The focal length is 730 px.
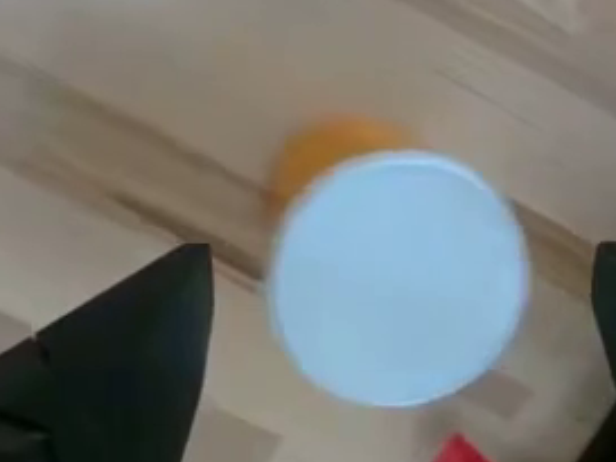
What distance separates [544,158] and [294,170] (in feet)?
0.211

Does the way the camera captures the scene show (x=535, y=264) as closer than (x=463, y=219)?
No

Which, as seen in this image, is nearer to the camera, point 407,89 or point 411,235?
point 411,235

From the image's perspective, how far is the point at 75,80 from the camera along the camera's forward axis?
17.7 cm

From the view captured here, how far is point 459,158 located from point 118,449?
13.0 centimetres

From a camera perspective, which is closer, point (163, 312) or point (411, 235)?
point (163, 312)

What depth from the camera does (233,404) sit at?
0.204 meters

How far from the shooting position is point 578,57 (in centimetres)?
17.9

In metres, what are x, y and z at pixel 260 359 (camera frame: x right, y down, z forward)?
(-0.012, 0.034, 0.201)

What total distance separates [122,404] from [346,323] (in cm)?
5.4

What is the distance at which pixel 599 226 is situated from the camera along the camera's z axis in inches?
7.61

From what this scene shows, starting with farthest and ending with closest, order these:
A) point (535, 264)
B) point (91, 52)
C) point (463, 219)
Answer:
1. point (535, 264)
2. point (91, 52)
3. point (463, 219)

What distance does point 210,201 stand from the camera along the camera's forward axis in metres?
0.187

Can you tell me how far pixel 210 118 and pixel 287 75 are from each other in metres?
0.021

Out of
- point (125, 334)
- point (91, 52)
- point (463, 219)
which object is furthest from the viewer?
point (91, 52)

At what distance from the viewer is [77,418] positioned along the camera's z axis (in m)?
0.068

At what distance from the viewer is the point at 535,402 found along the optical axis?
20.7 centimetres

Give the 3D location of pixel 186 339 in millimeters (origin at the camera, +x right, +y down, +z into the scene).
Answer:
(-15, 13, 96)

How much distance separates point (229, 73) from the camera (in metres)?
0.178

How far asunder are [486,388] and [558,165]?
6.4cm

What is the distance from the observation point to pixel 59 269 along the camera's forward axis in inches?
7.53

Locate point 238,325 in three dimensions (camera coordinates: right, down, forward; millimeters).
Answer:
(-18, 24, 198)

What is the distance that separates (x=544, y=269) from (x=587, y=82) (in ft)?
0.166
